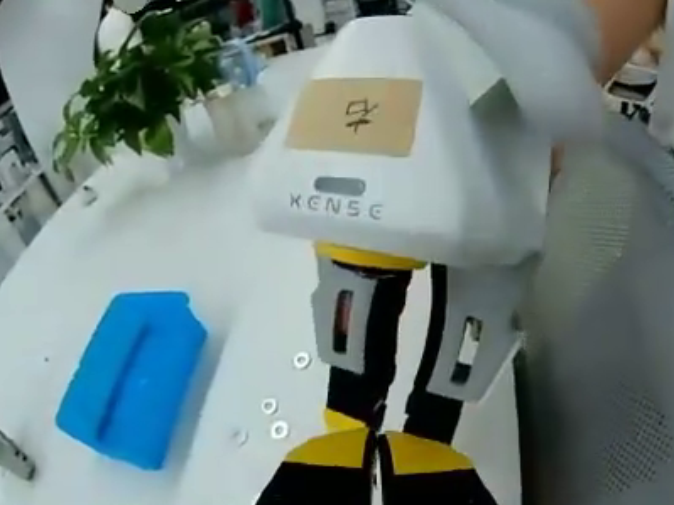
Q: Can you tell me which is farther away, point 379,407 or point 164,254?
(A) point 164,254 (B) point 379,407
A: A
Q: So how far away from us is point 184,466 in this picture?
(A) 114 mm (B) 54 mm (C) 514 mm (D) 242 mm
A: D
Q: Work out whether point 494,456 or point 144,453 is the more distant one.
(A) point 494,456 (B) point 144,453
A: B
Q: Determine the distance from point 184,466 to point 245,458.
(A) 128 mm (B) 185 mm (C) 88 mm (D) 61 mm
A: D
